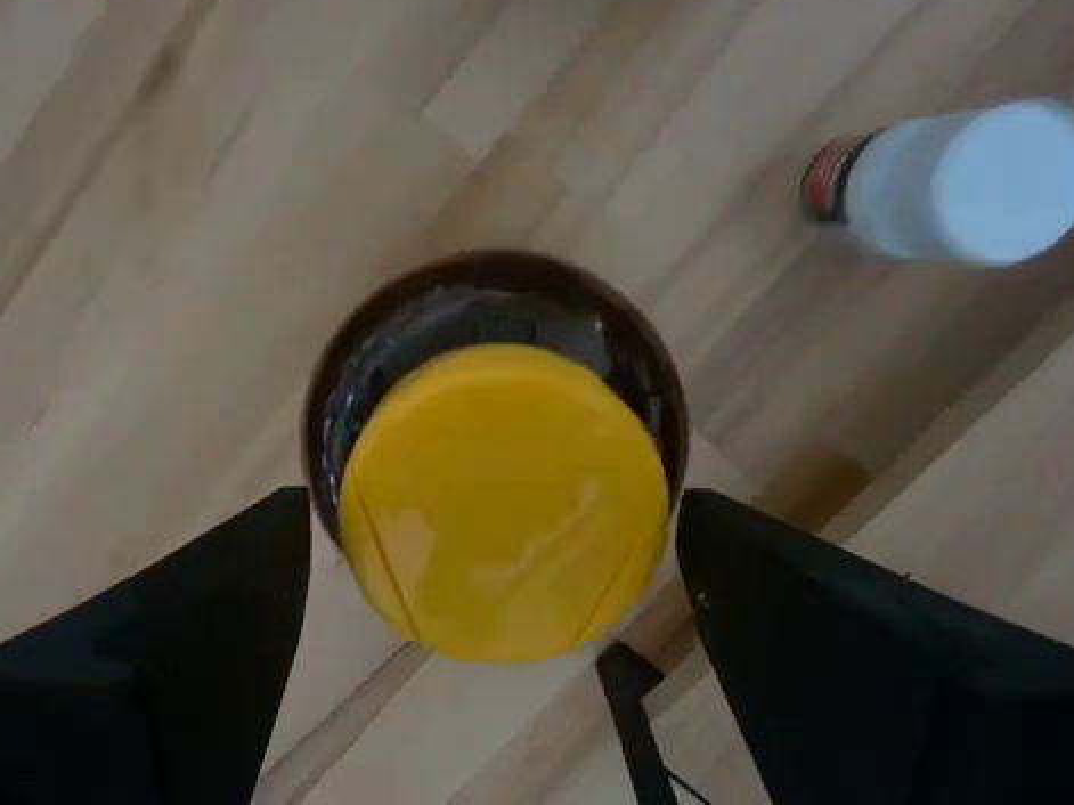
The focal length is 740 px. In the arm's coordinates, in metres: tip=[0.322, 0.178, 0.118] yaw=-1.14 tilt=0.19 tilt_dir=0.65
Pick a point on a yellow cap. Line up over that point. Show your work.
Yellow cap: pixel (502, 498)
Where the gripper would land: (510, 530)
Offset right in the picture: about -0.002 m
Offset up in the picture: about 0.008 m
Picture right, in the arm's axes = (cos(yaw), sin(yaw)) = (cos(-1.14), sin(-1.14)) = (0.418, -0.909)
Picture up, in the arm's axes = (-sin(yaw), cos(yaw)) = (0.909, 0.418)
Move = offset right * picture right + offset up * picture up = -0.002 * (0.418, -0.909) + 0.008 * (0.909, 0.418) = (0.006, 0.005) m
New position = tip + move = (0.322, 0.178) + (0.006, 0.005) = (0.328, 0.183) m
Length of the move = sqrt(0.006^2 + 0.005^2) = 0.008 m
Already lined up (within 0.02 m)? 0.008 < 0.02, so yes
